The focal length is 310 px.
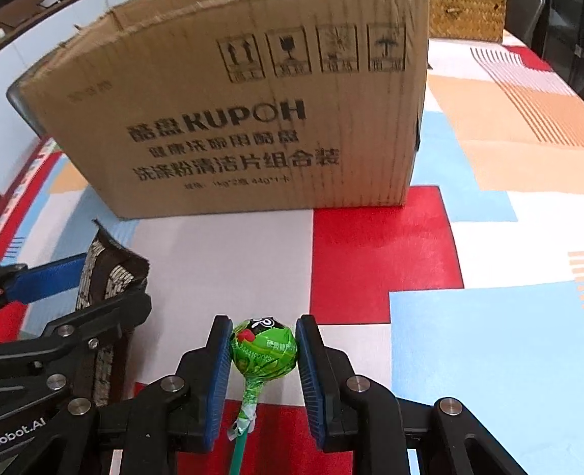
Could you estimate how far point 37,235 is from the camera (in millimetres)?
254

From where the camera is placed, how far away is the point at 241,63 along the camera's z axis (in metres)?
0.123

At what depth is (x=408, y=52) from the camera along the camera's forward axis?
0.365ft

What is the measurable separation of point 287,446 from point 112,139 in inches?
7.85

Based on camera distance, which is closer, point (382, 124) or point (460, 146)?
point (382, 124)

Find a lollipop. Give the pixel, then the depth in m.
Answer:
(263, 350), 0.096 m

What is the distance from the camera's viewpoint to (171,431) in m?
0.059

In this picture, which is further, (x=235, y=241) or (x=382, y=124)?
(x=235, y=241)

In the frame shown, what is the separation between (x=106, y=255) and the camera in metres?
0.137

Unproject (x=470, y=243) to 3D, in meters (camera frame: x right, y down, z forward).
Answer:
(0.119, 0.004, 0.185)

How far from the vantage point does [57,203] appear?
27.8 centimetres

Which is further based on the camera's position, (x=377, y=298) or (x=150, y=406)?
(x=377, y=298)

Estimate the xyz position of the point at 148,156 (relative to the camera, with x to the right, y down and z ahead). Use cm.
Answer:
(-8.7, -5.0, 17.5)

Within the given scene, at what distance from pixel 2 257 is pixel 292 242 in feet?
1.101

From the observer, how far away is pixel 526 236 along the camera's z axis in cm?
17.9

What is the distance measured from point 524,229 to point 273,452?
218mm

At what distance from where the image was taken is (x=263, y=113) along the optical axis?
5.78 inches

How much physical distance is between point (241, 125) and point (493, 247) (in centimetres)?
17.6
